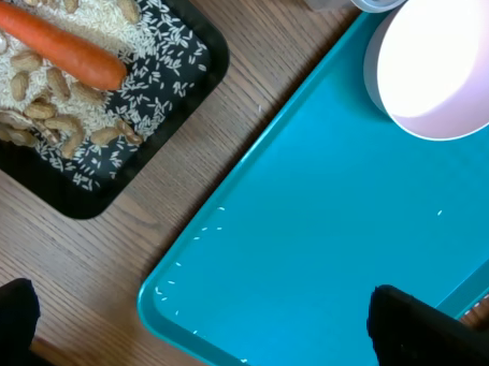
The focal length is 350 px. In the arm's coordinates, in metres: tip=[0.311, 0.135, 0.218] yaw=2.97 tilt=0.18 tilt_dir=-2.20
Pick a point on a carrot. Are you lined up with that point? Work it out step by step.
Carrot: pixel (77, 56)
Going straight down, the gripper lands at: (182, 139)
Gap right in the picture ≈ -0.077 m
Gap up in the picture ≈ 0.069 m
Picture right, in the arm's axes = (cos(yaw), sin(yaw)) = (cos(2.97), sin(2.97)) = (-0.985, 0.171)
Picture up, in the arm's axes = (-sin(yaw), cos(yaw)) = (-0.171, -0.985)
Move = gap right × picture right + gap up × picture up = -0.077 × (-0.985, 0.171) + 0.069 × (-0.171, -0.985) = (0.064, -0.081) m
Target = tip + move = (0.311, 0.135) + (0.064, -0.081) = (0.375, 0.054) m
Length of the move = √(0.064² + (-0.081)²) = 0.103 m
Lined up (within 0.02 m)? 0.103 ≥ 0.02, so no
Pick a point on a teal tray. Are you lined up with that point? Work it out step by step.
Teal tray: pixel (351, 207)
Going straight down, the gripper lands at: (182, 139)
Gap right in the picture ≈ 0.164 m
Gap up in the picture ≈ -0.067 m
Picture right, in the arm's axes = (cos(yaw), sin(yaw)) = (cos(2.97), sin(2.97)) = (-0.985, 0.171)
Picture up, in the arm's axes = (-sin(yaw), cos(yaw)) = (-0.171, -0.985)
Move = gap right × picture right + gap up × picture up = 0.164 × (-0.985, 0.171) + (-0.067) × (-0.171, -0.985) = (-0.150, 0.094) m
Target = tip + move = (0.311, 0.135) + (-0.150, 0.094) = (0.161, 0.229) m
Length of the move = √((-0.150)² + 0.094²) = 0.177 m
Lined up (within 0.02 m)? 0.177 ≥ 0.02, so no
